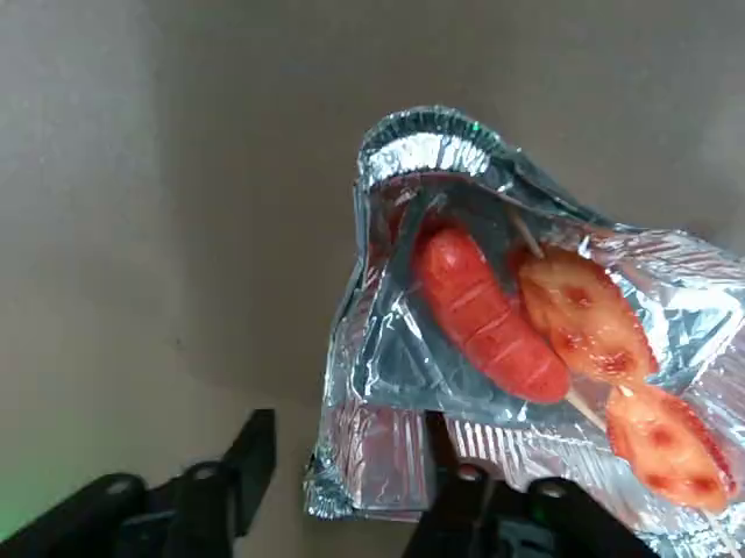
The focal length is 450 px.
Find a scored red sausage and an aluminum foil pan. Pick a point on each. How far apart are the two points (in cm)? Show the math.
Scored red sausage: at (469, 305), depth: about 17.8 cm
Aluminum foil pan: at (427, 159), depth: about 13.1 cm
Difference across the image: about 4.9 cm
Depth difference = 17.8 - 13.1 = 4.7 cm
Total distance = sqrt(difference across the image^2 + depth difference^2) = sqrt(4.9^2 + 4.7^2) = 6.8 cm
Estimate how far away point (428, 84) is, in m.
0.164
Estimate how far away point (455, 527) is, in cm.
8.0
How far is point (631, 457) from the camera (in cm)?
20.4
